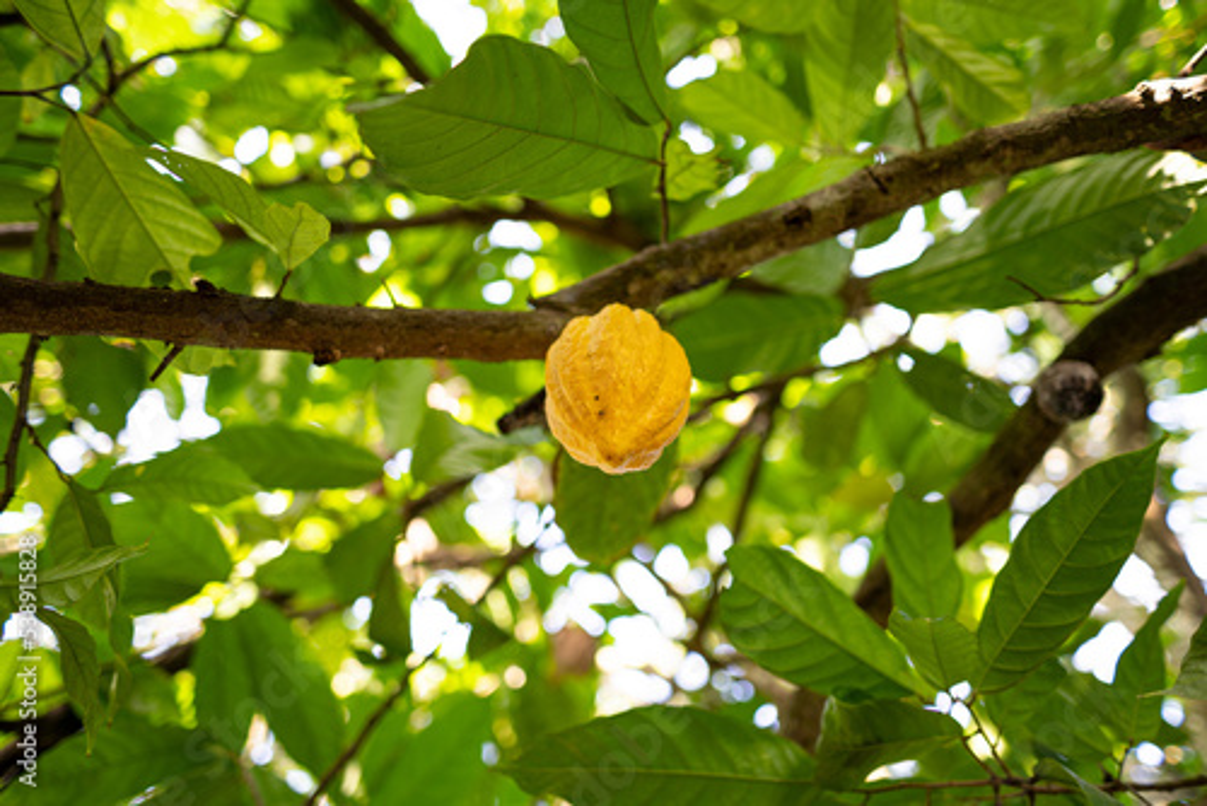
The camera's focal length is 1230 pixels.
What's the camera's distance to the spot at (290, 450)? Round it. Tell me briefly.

Roughly 1.06 metres from the viewpoint.

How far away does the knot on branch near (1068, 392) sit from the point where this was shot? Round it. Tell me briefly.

I'd say 0.96 metres.

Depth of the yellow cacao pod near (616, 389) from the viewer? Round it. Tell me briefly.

Roughly 0.73 metres.

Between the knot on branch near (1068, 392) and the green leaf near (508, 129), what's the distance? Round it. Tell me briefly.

The distance is about 0.50 metres.

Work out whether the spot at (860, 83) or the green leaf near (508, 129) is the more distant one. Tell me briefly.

The spot at (860, 83).

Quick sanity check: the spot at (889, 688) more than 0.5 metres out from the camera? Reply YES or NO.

YES.

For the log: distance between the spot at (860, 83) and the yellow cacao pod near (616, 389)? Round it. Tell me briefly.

I get 0.40 metres.

